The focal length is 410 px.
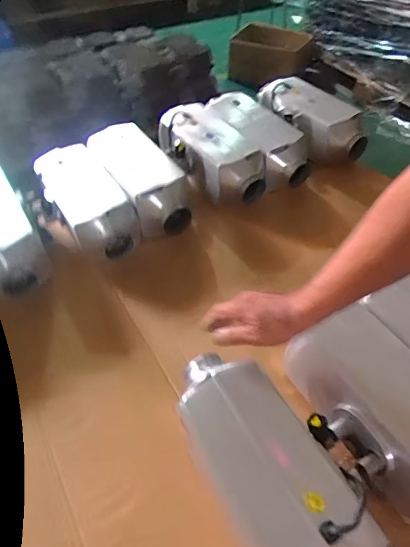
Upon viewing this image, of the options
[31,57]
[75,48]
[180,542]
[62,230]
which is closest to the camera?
[180,542]

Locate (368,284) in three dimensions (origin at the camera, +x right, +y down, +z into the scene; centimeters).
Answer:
(17.4, 1.1, 43.7)

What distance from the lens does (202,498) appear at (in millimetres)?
617

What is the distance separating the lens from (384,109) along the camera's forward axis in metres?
1.970

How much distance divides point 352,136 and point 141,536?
3.420 ft

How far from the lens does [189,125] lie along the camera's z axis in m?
1.100

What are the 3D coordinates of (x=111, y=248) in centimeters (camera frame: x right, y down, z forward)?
(-20.8, -5.6, 91.2)

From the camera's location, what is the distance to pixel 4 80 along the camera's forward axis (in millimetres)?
1333

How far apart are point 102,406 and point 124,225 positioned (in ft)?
1.292

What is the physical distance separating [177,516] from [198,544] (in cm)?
4.6

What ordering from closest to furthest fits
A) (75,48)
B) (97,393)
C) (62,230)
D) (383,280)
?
1. (383,280)
2. (97,393)
3. (62,230)
4. (75,48)

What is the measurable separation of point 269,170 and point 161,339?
50.3 centimetres

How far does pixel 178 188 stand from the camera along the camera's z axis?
0.952 meters

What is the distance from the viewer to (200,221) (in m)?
1.016

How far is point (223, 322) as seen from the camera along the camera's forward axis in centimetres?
58.1

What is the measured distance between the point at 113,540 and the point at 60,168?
825 mm

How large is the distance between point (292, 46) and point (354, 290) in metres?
2.210

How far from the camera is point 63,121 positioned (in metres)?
1.580

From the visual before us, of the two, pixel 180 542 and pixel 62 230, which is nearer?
pixel 180 542

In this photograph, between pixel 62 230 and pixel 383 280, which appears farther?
pixel 62 230

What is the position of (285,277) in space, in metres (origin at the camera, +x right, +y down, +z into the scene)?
(0.184, 0.008, 0.943)

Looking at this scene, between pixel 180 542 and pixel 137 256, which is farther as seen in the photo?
pixel 137 256

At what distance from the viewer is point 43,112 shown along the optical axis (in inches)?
59.18
